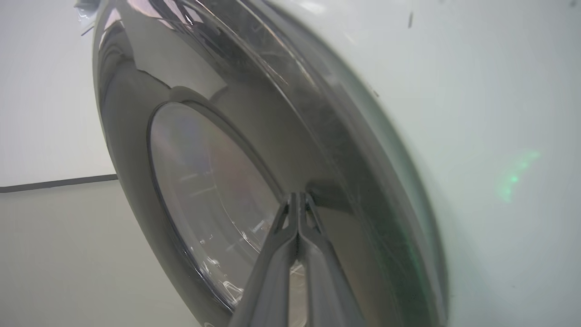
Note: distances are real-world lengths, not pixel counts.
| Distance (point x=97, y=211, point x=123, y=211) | 12.0 centimeters. |
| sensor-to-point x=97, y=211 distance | 103.9 centimeters. |
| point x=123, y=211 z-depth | 105.8 centimeters. |
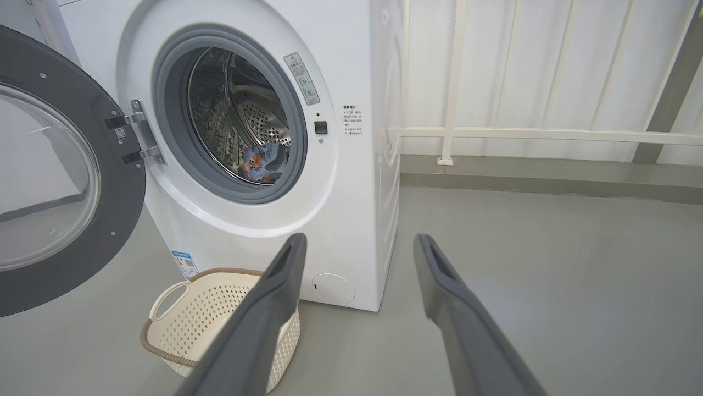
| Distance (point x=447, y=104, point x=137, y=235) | 130.4 centimeters. |
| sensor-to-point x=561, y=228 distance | 85.3 centimeters. |
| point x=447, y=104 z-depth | 108.7 centimeters. |
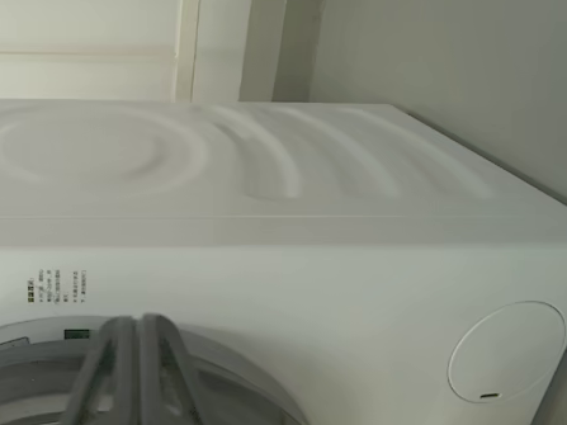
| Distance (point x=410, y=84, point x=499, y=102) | 18.1 centimeters. |
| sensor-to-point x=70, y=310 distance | 40.9 centimeters. |
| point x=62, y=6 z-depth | 107.0 centimeters. |
